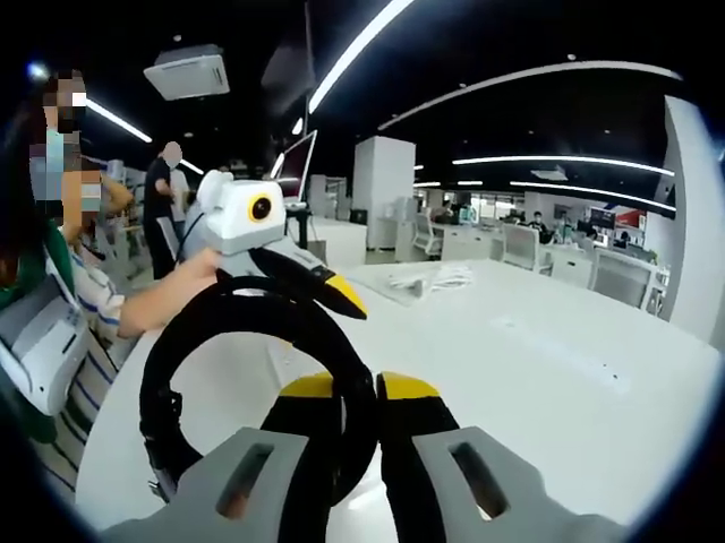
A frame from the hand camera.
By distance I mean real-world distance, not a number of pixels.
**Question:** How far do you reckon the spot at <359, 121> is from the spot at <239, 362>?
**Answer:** 4917 mm

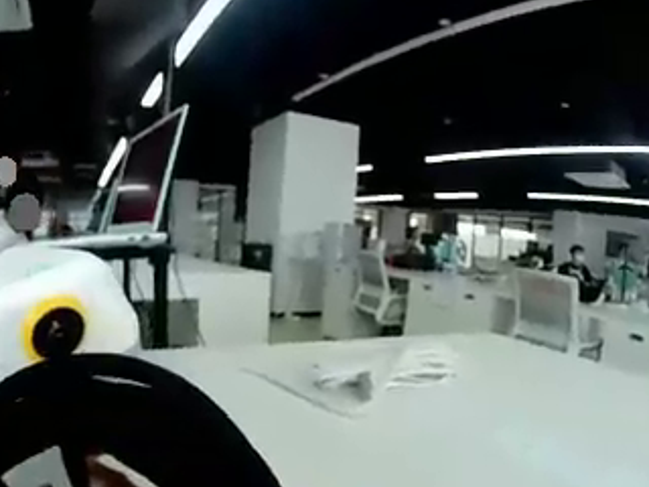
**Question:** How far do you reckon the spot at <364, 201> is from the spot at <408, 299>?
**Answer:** 2872 mm

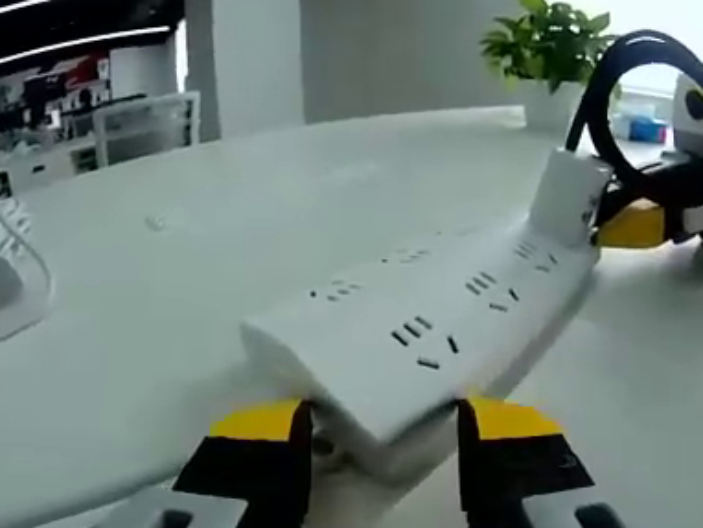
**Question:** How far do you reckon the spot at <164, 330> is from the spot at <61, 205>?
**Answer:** 454 mm

